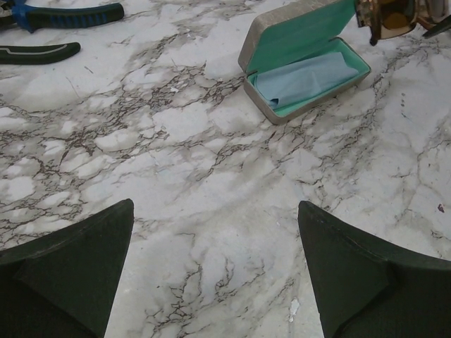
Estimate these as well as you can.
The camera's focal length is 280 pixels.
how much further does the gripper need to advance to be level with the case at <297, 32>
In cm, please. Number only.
21.7
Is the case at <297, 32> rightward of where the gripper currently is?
Yes
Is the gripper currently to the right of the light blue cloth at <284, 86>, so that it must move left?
No
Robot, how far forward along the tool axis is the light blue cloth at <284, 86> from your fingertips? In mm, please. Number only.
198
